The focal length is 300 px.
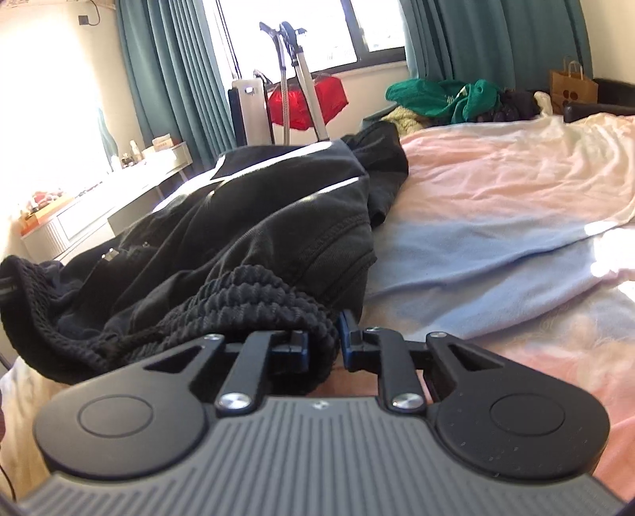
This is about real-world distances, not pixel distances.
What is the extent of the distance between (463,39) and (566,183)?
4.743 feet

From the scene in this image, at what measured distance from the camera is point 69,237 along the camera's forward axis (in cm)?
91.5

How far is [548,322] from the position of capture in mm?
170

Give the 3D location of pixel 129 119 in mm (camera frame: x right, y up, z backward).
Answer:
(-1434, 944, -1689)

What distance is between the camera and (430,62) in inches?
52.63

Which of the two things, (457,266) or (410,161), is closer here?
(457,266)

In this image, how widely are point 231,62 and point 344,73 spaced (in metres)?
0.788

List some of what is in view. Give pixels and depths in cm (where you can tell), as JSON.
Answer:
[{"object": "pink bed", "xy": [496, 191], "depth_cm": 36.5}, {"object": "ribbed waistband", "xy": [254, 302]}]

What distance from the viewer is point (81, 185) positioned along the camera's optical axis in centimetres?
126.3

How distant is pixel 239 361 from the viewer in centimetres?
7.3

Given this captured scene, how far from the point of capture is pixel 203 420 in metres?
0.049

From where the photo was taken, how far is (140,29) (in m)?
1.397

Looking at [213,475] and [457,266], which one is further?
[457,266]

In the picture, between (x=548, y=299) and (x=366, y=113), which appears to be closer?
(x=548, y=299)

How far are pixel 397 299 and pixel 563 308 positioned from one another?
5.66 inches

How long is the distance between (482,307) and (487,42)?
1766mm

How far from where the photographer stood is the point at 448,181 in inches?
16.55

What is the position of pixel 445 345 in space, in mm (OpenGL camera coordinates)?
(36, -29, -80)
